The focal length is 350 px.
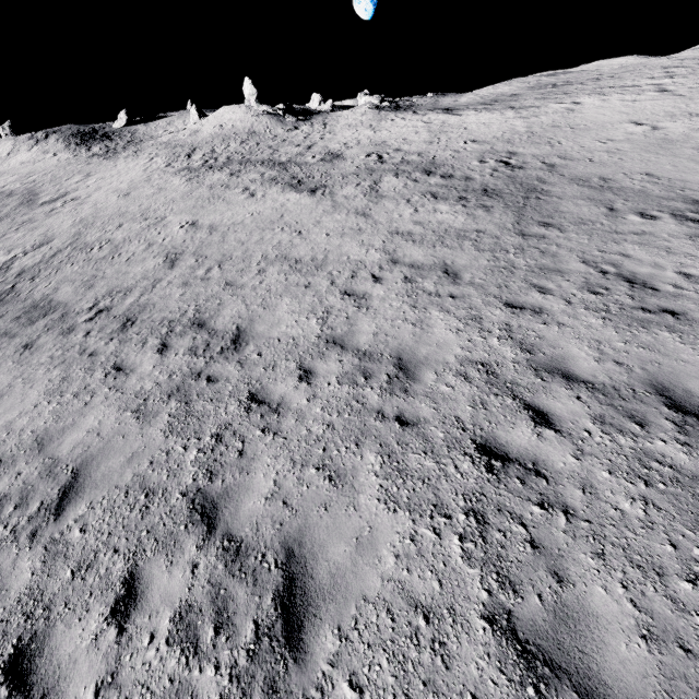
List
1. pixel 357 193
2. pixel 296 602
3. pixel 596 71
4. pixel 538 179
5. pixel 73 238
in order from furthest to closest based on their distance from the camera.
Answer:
pixel 596 71
pixel 73 238
pixel 357 193
pixel 538 179
pixel 296 602

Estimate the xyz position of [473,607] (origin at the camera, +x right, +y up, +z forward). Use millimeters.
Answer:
(1214, -2529, 3422)

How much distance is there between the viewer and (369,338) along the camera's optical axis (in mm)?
7625

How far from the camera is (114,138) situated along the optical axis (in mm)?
53719

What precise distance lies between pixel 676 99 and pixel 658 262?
20566 millimetres

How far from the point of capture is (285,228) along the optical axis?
47.0 ft

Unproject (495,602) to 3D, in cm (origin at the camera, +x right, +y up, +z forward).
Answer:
(143, -248, 343)

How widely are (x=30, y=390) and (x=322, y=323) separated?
22.5ft

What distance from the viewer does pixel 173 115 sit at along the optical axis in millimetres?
61062

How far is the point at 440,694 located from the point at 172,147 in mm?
47206

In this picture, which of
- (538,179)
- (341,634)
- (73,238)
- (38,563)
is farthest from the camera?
(73,238)

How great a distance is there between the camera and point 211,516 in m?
4.69

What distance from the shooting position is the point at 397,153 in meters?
21.2

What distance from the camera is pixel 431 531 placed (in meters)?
4.08

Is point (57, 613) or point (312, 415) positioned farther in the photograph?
point (312, 415)

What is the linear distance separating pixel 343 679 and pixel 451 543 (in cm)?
164

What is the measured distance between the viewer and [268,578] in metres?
3.94

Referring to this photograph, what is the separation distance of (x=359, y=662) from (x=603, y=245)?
1079cm

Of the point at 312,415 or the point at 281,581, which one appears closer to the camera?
the point at 281,581

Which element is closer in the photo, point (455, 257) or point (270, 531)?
point (270, 531)

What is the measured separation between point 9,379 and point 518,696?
11.4 metres

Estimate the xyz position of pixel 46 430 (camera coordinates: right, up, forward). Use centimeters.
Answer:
(-582, -156, 671)

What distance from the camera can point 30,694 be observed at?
11.2 feet
